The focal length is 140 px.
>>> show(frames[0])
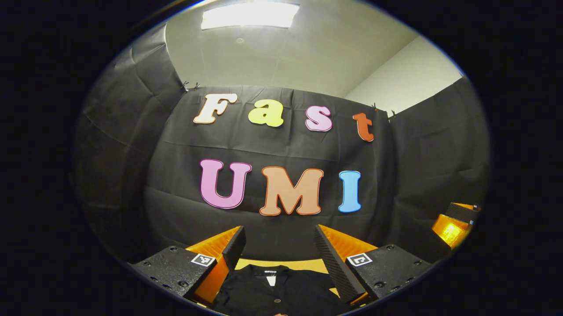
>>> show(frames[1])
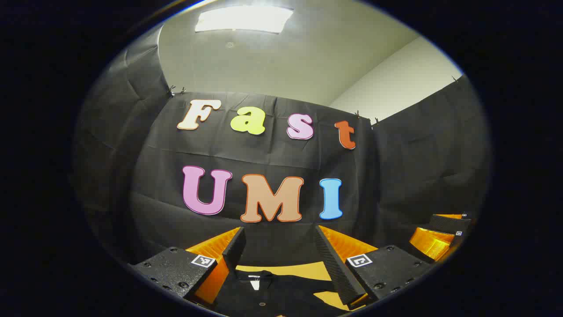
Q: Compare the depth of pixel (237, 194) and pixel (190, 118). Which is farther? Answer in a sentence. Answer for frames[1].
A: Of the two, pixel (237, 194) and pixel (190, 118), the farther is pixel (190, 118).
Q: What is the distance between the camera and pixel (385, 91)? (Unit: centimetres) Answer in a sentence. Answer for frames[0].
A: The estimated depth of pixel (385, 91) from the camera is 90.2 cm.
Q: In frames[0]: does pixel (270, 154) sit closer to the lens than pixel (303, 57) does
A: yes
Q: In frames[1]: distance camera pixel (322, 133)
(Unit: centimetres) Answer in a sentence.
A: The photo places pixel (322, 133) at a depth of 85.8 cm.
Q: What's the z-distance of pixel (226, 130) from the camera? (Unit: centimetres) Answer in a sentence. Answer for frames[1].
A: The camera depth at pixel (226, 130) is 78.9 cm.
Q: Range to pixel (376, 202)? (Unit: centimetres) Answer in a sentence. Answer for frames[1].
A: The camera's distance to pixel (376, 202) comes out to 67.9 cm.
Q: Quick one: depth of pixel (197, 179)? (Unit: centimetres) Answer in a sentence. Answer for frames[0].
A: The range from the camera to pixel (197, 179) is 67.3 cm.
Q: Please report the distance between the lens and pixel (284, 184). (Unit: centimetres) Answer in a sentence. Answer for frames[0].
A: From where the picture was taken, pixel (284, 184) is about 68.9 cm away.
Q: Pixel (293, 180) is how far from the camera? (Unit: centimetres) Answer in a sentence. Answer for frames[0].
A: Looking through the camera, pixel (293, 180) is about 70.0 cm away.
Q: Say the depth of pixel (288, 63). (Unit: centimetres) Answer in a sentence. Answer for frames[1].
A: In camera coordinates, pixel (288, 63) has a depth of 145.0 cm.
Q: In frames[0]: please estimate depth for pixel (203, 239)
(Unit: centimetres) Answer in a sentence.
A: The distance from the camera to pixel (203, 239) is 54.2 cm.
